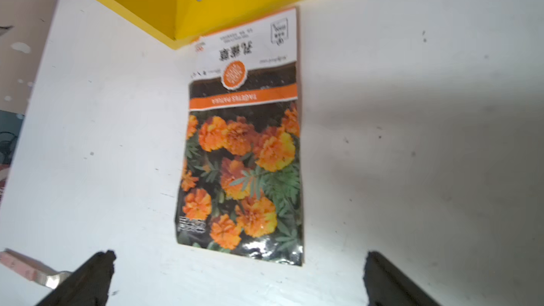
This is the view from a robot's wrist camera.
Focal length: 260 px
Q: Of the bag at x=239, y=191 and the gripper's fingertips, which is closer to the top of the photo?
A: the bag at x=239, y=191
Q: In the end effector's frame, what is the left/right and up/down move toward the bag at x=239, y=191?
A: right: 3 mm / down: 44 mm
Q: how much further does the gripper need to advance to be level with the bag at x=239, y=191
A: 87 mm
